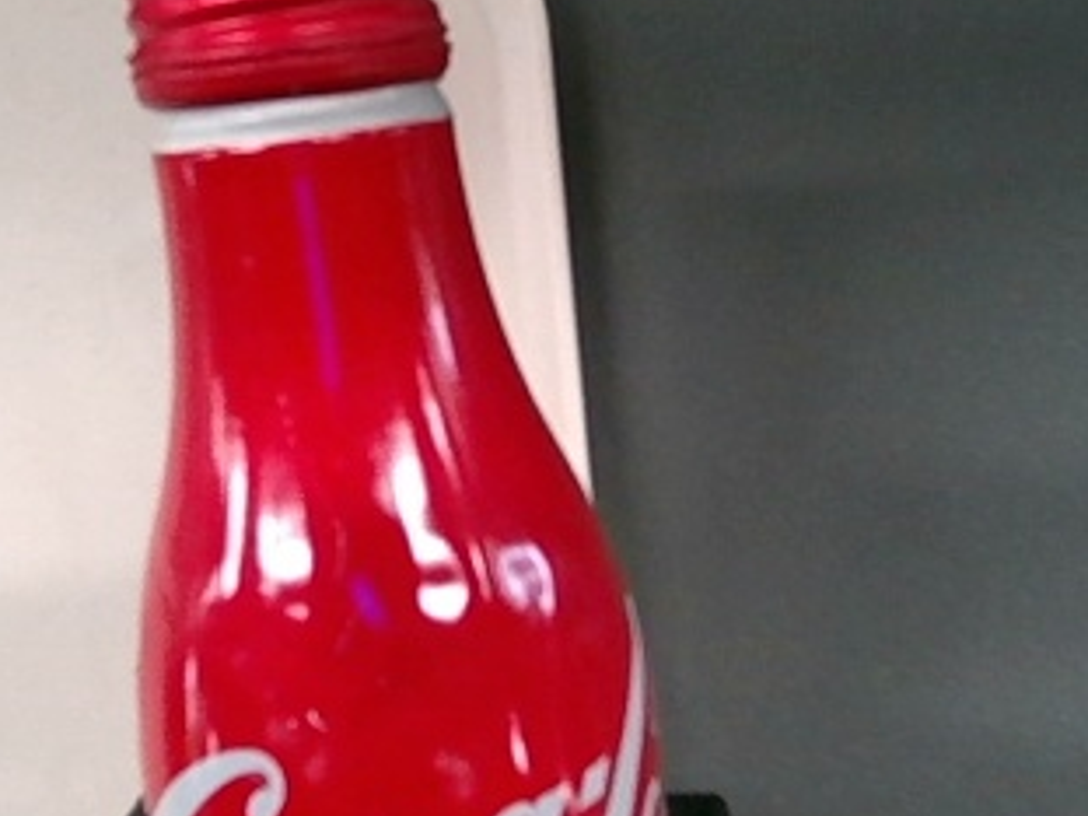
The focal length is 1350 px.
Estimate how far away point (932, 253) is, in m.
0.245
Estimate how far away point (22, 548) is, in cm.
25.1
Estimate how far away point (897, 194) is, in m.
0.245
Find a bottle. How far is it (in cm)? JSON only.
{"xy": [404, 796], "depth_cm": 10.9}
